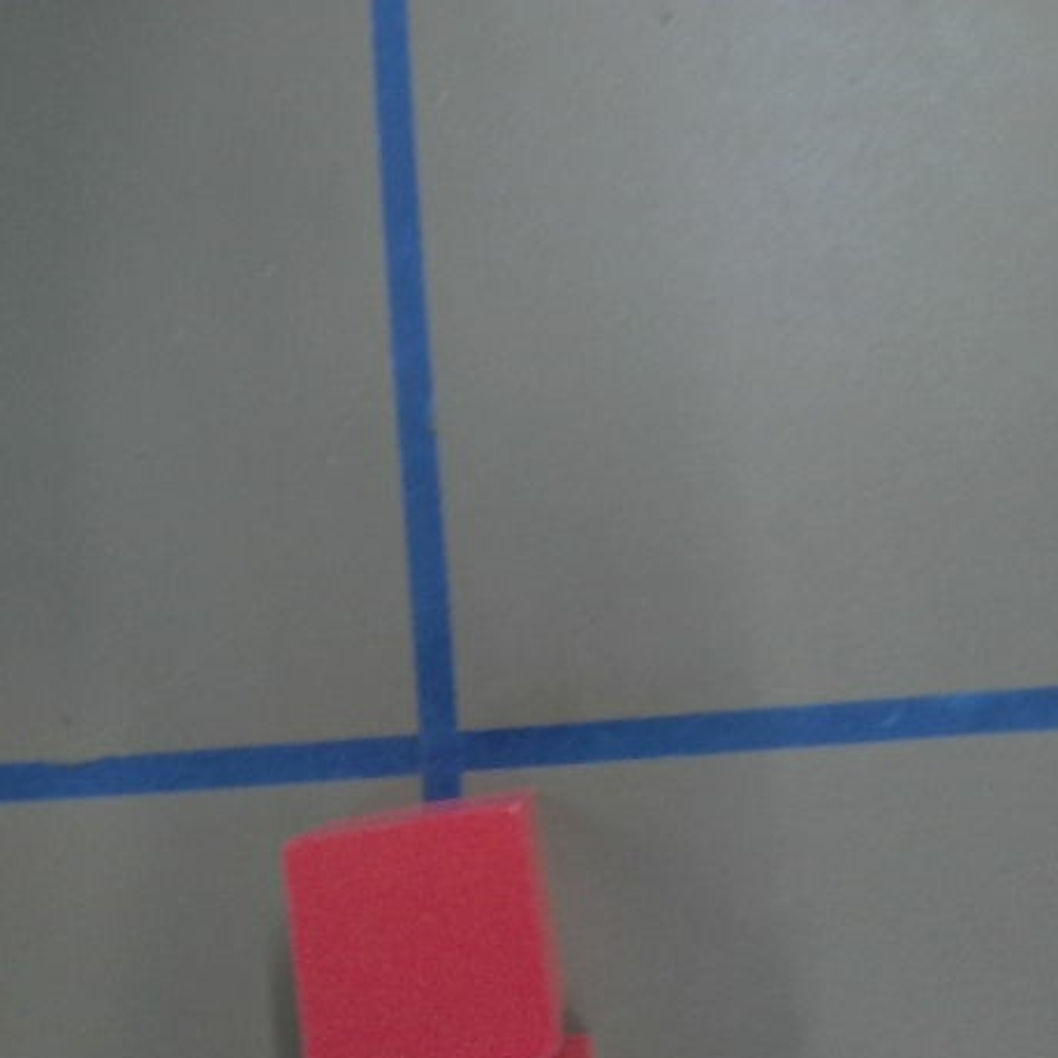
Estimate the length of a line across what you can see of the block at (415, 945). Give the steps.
True size ≈ 5.2 cm
Opposite edges: (295, 962), (552, 927)
Apparent size = √((552 - 295)² + (962 - 927)²) = 259 px
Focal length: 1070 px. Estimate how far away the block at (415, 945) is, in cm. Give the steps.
Depth = focal length × true size / apparent size = 1070 × 5.2 / 259 = 21.5 cm
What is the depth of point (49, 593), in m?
0.283
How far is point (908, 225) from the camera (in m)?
0.271
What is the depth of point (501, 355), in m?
0.278
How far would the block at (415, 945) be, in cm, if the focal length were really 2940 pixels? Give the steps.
Depth = focal length × true size / apparent size = 2940 × 5.2 / 259 = 59.0 cm
